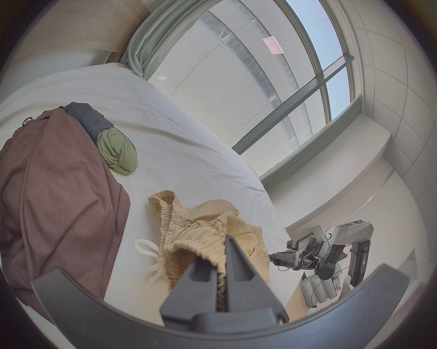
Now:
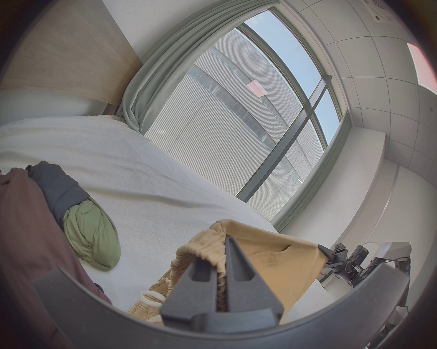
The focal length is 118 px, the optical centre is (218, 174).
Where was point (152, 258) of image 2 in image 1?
[159, 171]
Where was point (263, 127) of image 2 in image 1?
[273, 86]
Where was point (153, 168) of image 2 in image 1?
[159, 110]
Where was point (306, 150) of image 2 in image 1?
[308, 118]
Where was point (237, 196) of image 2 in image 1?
[233, 147]
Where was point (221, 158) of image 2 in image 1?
[222, 108]
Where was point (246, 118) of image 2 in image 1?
[254, 72]
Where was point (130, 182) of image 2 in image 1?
[141, 119]
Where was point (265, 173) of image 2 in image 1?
[263, 130]
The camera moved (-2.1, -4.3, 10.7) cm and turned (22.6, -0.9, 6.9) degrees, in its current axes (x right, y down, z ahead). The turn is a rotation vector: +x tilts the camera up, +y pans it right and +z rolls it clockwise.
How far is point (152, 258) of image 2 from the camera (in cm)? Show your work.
In image 1: (159, 171)
Lens distortion: too large to triangulate
Depth by eye ~ 20.3 cm
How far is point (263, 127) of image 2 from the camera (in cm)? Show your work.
In image 1: (273, 86)
Lens distortion: too large to triangulate
Depth by eye ~ 128.2 cm
